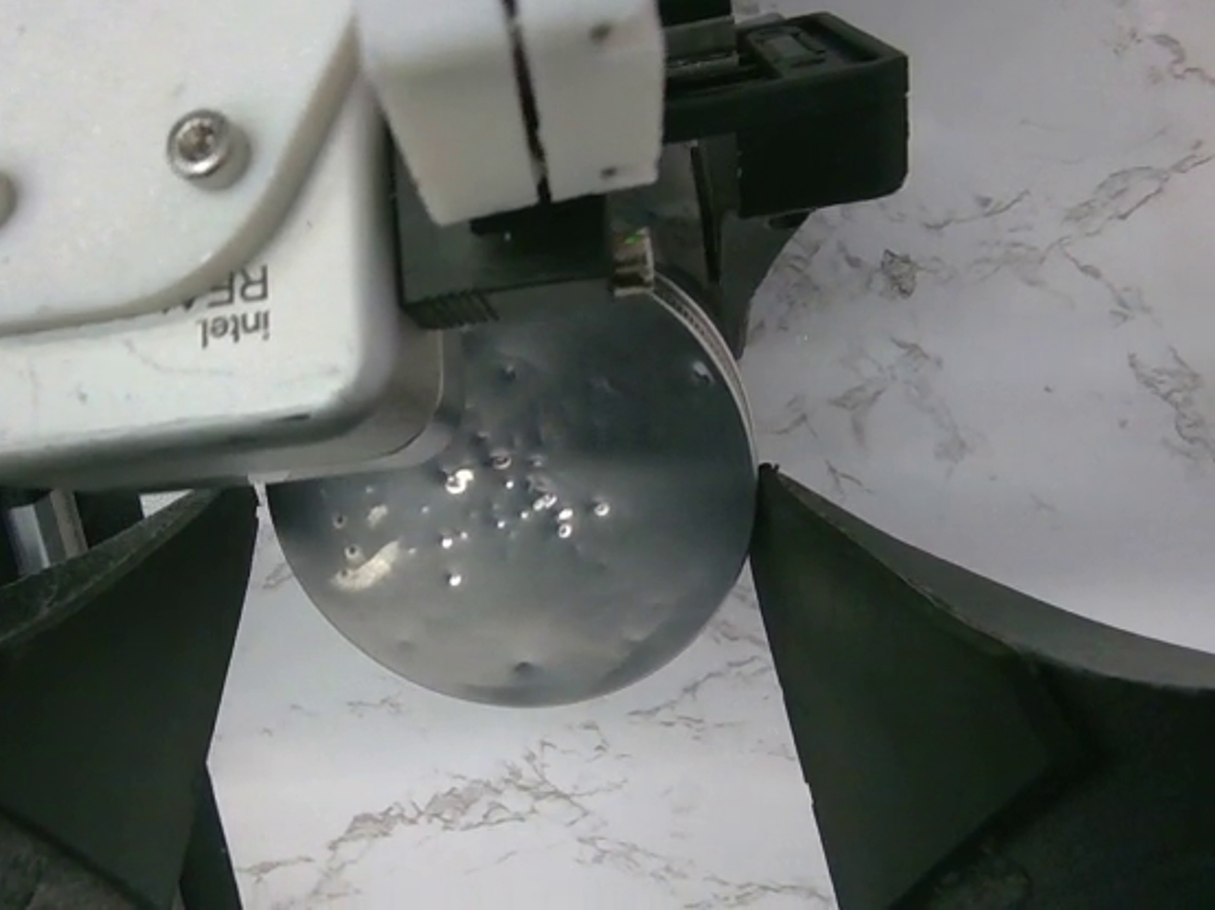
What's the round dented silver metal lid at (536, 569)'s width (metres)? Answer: 0.055 metres
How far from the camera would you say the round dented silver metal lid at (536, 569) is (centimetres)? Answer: 14.4 centimetres
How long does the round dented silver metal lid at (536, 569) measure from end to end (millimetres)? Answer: 81 millimetres
